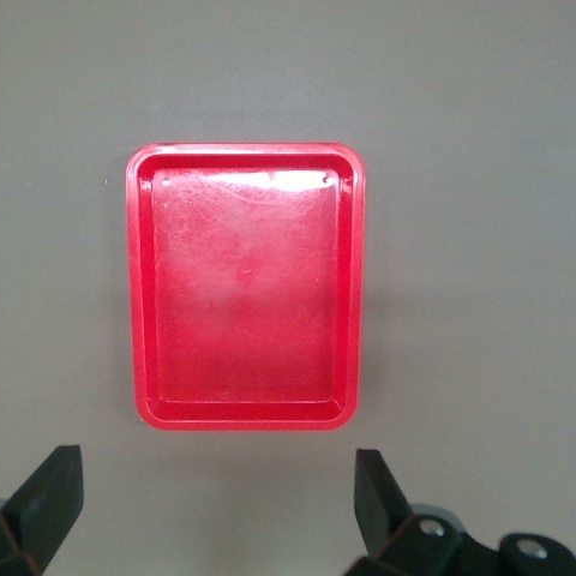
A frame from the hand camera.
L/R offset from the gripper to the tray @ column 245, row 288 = 0.4 cm to the right
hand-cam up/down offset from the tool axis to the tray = 1.5 cm up
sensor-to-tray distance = 55.9 cm
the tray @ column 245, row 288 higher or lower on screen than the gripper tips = higher
